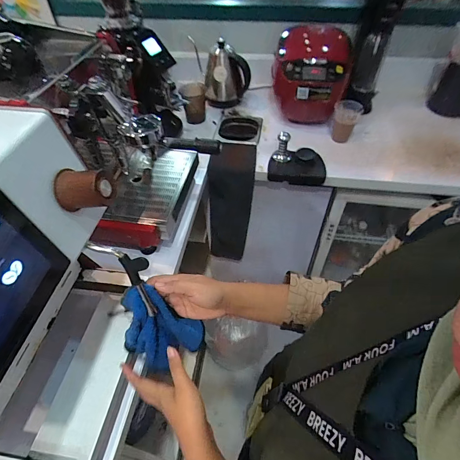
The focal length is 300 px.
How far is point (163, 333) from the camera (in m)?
0.467
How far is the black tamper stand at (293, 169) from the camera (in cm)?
94.5
